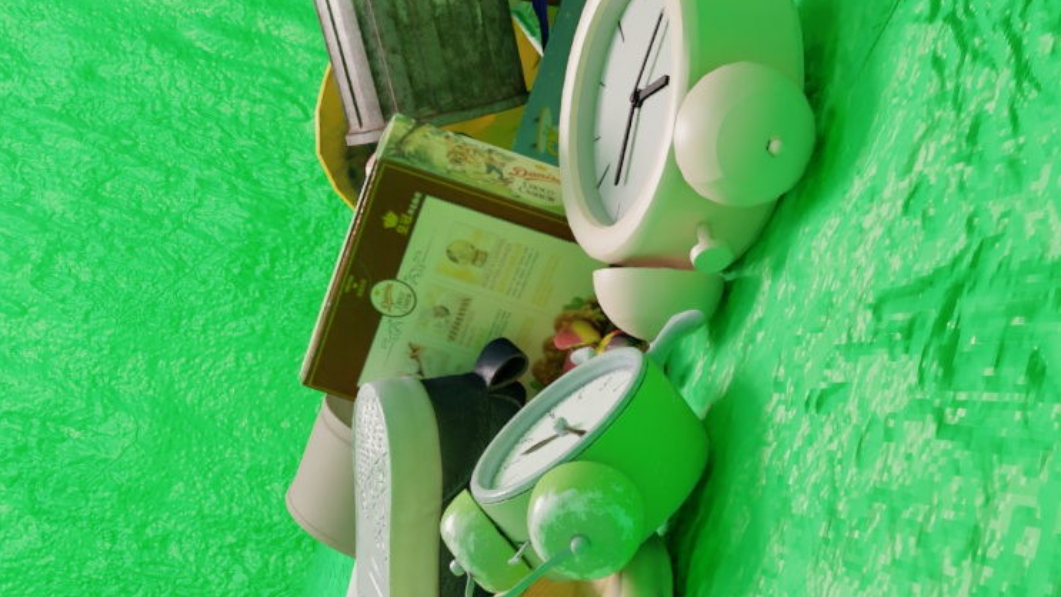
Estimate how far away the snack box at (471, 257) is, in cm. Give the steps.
Endpoints: (316, 320), (606, 320)
True size ≈ 13.8 cm
Size in pixels = 606 − 316 = 290 px
Focal length ≈ 1310 px
Depth = focal length × true size / size in pixels = 1310 × 13.8 / 290 = 62.3 cm
